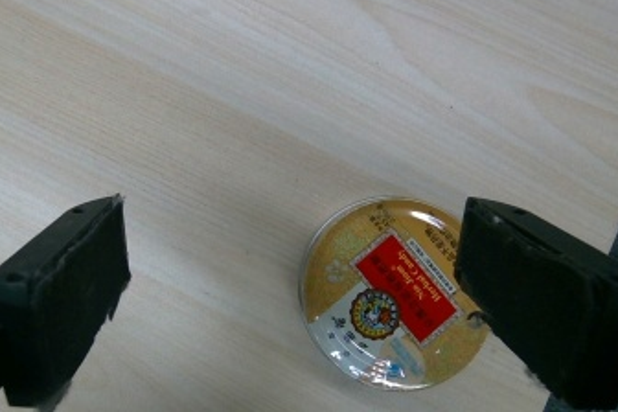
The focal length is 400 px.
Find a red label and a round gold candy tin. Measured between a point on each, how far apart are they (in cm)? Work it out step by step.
Red label: pixel (389, 267), depth ≈ 14.5 cm
Round gold candy tin: pixel (396, 328), depth ≈ 14.4 cm
Gap in the image plane ≈ 2.2 cm
Depth gap = 14.5 - 14.4 = 0.1 cm
Distance = √(gap in the image plane² + depth gap²) = √(2.2² + 0.1²) = 2.2 cm
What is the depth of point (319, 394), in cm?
16.5
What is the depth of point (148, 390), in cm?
16.5
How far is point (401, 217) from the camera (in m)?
0.15
